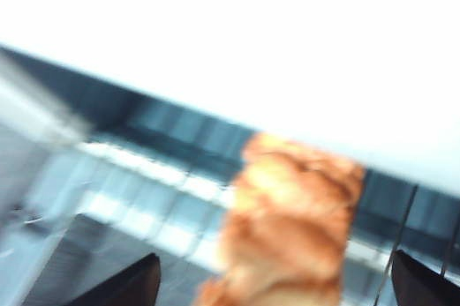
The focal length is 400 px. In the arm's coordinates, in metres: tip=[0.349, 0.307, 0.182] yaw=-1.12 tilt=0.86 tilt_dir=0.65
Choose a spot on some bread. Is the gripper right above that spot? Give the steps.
Bread: at (286, 251)
Spot straight below the gripper: (292, 280)
Error right in the image ≈ -0.003 m
Error up in the image ≈ 0.010 m
Image right, in the arm's axes = (cos(yaw), sin(yaw)) = (cos(-1.12), sin(-1.12)) = (0.436, -0.900)
Image up, in the arm's axes = (-sin(yaw), cos(yaw)) = (0.900, 0.436)
Move = error right × image right + error up × image up = -0.003 × (0.436, -0.900) + 0.010 × (0.900, 0.436) = (0.008, 0.007) m
New position = tip + move = (0.349, 0.307) + (0.008, 0.007) = (0.357, 0.314) m
Distance to move = √(0.008² + 0.007²) = 0.011 m
Lined up (within 0.02 m)? 0.011 < 0.02, so yes
